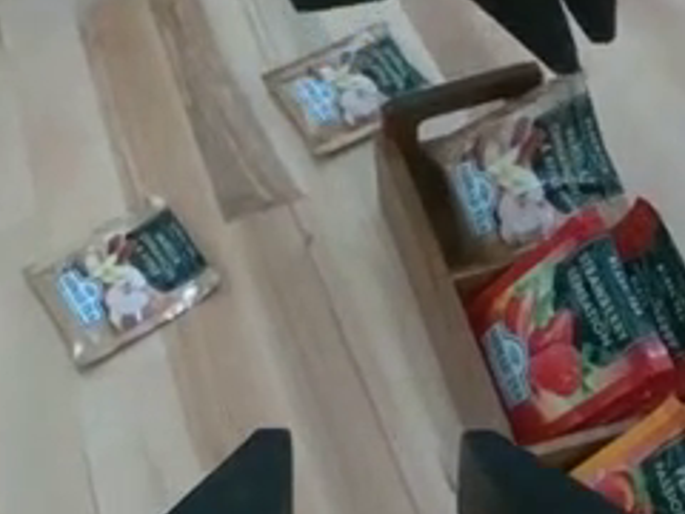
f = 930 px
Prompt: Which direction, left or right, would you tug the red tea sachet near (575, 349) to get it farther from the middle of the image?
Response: Right

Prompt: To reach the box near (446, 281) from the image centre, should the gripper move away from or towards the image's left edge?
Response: Away from

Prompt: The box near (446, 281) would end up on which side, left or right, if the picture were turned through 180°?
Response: Left

